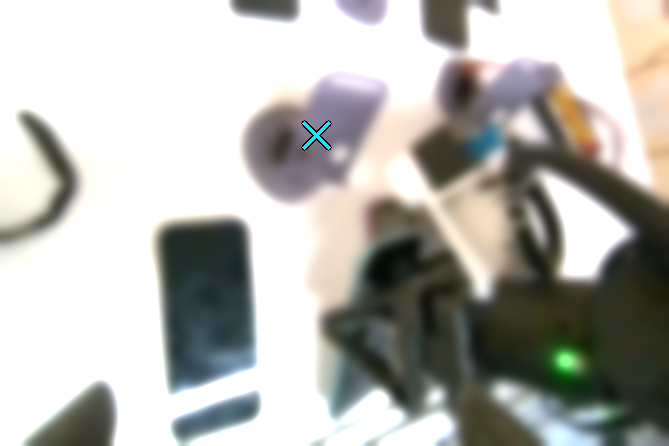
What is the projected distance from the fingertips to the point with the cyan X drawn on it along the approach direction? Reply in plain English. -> It's 0.179m.
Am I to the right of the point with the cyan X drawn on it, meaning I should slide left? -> No.
